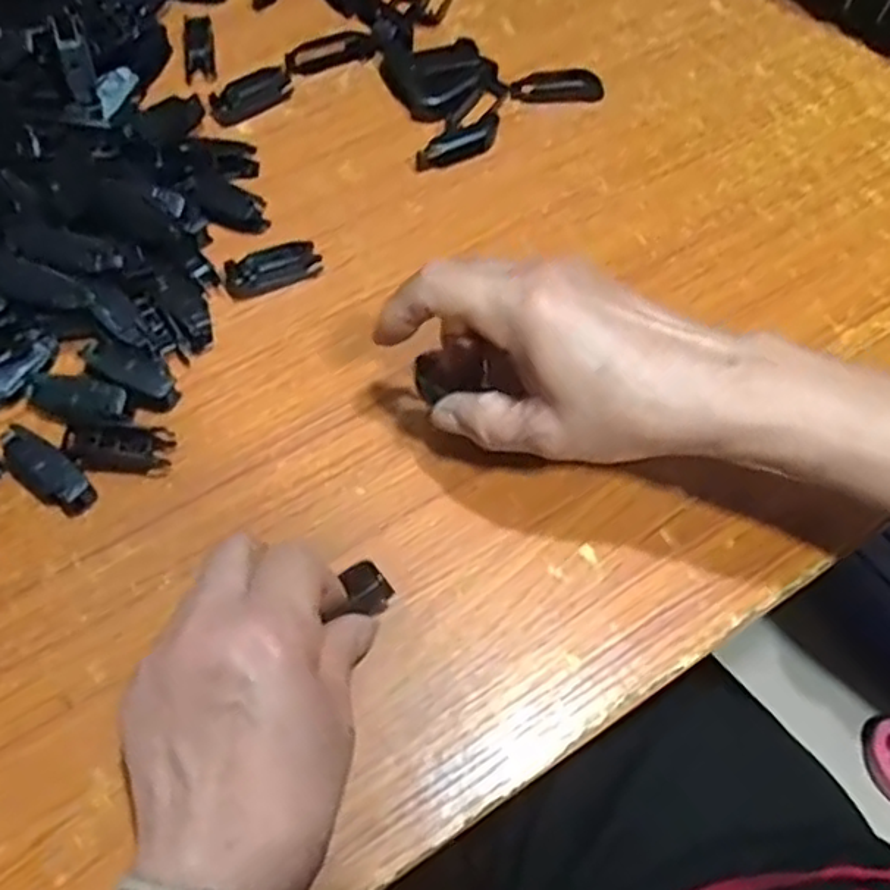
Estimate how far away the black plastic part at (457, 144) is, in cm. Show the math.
Edges: (415, 162), (498, 127)
Real size ≈ 5.3 cm
Size in pixels = √((498 − 415)² + (162 − 127)²) = 90 px
Focal length ≈ 850 px
Distance = focal length × real size / size in pixels = 850 × 5.3 / 90 = 50.1 cm
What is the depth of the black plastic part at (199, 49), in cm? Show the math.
Edges: (203, 15), (208, 80)
Real size ≈ 4.0 cm
Size in pixels = √((208 − 203)² + (80 − 15)²) = 65 px
Distance = focal length × real size / size in pixels = 850 × 4.0 / 65 = 52.3 cm
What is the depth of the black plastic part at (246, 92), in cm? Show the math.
Edges: (211, 114), (290, 76)
Real size ≈ 5.2 cm
Size in pixels = √((290 − 211)² + (114 − 76)²) = 88 px
Distance = focal length × real size / size in pixels = 850 × 5.2 / 88 = 50.2 cm
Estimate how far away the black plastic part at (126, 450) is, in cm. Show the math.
Edges: (62, 440), (175, 448)
Real size ≈ 5.2 cm
Size in pixels = √((175 − 62)² + (448 − 440)²) = 113 px
Distance = focal length × real size / size in pixels = 850 × 5.2 / 113 = 39.1 cm
